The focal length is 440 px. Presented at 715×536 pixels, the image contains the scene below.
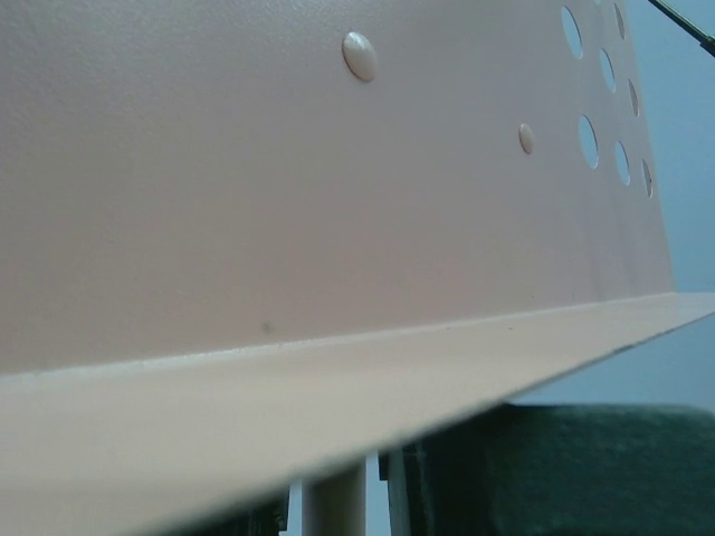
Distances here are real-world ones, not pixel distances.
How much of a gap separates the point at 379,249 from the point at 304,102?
0.028 meters

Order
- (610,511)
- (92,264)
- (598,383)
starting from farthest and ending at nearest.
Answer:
(598,383) → (92,264) → (610,511)

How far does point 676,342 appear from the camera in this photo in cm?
50.5

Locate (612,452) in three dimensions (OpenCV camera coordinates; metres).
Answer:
(0.018, 0.013, 0.030)

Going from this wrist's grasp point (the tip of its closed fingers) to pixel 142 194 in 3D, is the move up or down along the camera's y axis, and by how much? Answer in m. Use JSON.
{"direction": "up", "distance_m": 0.029}

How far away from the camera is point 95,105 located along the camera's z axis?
0.164ft

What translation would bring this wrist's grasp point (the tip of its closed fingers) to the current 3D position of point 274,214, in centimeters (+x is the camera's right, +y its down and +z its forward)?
(-0.7, -2.8, -8.4)

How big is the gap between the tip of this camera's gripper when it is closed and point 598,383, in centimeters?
47.4

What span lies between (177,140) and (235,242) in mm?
15

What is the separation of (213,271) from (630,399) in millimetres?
583

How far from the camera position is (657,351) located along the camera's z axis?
507mm

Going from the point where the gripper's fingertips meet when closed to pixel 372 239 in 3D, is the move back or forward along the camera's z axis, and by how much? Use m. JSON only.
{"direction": "back", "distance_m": 0.070}

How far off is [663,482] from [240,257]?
0.051 metres

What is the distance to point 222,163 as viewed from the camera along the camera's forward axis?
5.9 cm

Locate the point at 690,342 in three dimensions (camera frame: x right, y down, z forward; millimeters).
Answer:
(385, 83, 504)

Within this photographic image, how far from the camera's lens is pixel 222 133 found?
60 mm

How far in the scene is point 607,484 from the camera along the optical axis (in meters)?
0.029

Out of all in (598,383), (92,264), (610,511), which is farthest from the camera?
(598,383)

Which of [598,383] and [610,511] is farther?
[598,383]

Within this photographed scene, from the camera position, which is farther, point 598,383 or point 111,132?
point 598,383

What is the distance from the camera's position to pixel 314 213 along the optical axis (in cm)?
7.0

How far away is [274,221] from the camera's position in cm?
6.5

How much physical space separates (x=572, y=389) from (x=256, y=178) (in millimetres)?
541

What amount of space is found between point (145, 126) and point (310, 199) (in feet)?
0.082

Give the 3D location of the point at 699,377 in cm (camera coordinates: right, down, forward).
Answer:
(39.6, 12.5, 50.5)

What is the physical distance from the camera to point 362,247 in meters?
0.077
